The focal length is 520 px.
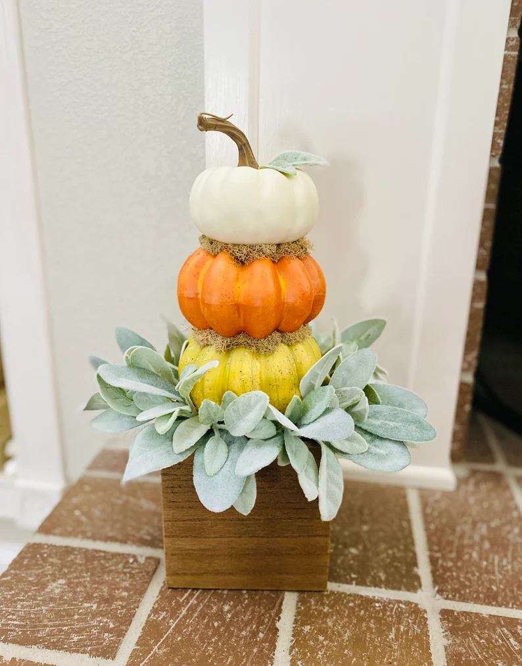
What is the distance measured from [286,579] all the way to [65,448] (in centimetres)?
50

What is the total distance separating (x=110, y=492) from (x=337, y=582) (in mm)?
376

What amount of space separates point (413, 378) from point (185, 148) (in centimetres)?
47

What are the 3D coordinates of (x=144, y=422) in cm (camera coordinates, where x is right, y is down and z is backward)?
(-13, 10, -57)

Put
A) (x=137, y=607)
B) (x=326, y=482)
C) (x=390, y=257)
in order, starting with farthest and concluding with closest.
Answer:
(x=390, y=257)
(x=137, y=607)
(x=326, y=482)

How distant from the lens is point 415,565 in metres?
0.67

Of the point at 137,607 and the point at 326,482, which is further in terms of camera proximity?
the point at 137,607

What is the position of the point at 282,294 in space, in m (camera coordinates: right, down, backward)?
(0.02, -0.04, -0.54)

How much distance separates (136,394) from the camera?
561 mm

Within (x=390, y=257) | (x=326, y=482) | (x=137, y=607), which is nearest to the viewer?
(x=326, y=482)

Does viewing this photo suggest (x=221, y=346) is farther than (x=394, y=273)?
No

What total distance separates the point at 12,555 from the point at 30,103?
33.1 inches

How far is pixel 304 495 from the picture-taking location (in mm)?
565

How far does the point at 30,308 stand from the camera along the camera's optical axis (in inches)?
33.4

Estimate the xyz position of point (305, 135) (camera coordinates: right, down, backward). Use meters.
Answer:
(0.06, -0.26, -0.69)

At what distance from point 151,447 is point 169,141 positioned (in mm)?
444

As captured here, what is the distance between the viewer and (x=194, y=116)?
725 mm

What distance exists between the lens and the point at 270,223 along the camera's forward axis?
0.52 meters

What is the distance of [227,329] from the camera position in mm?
549

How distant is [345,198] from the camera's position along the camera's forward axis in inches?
28.2

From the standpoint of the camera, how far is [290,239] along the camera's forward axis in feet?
1.83

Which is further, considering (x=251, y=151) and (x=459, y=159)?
(x=459, y=159)

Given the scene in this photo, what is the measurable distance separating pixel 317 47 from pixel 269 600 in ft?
2.21
